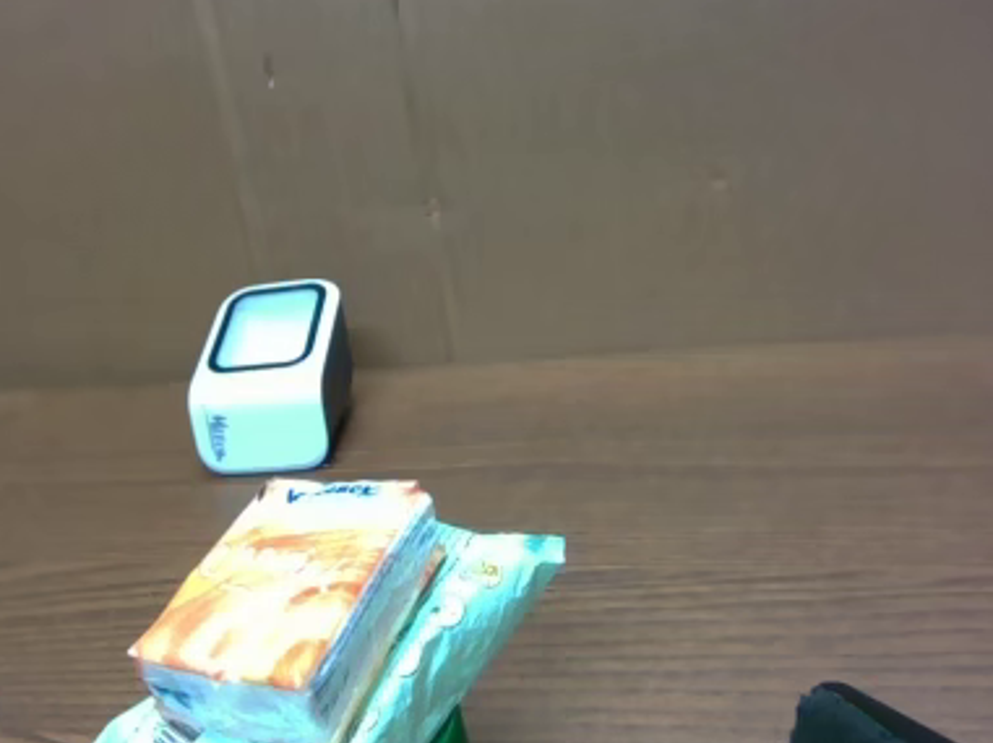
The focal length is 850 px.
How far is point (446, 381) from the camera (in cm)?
61.7
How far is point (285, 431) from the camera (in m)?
0.522
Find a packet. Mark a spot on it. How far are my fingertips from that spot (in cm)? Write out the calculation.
Where the fingertips would meet: pixel (390, 721), depth ~ 9.5 cm
Packet: pixel (269, 640), depth ~ 19.4 cm
Ahead = object depth - fingertip depth = 19.4 - 9.5 = 9.9 cm
Right of the fingertips ~ -2.8 cm
Down from the fingertips ~ 1.8 cm
Distance = sqrt(ahead**2 + right**2 + down**2) = sqrt(9.9**2 + (-2.8)**2 + 1.8**2) = 10.4 cm
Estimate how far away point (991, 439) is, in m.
0.432
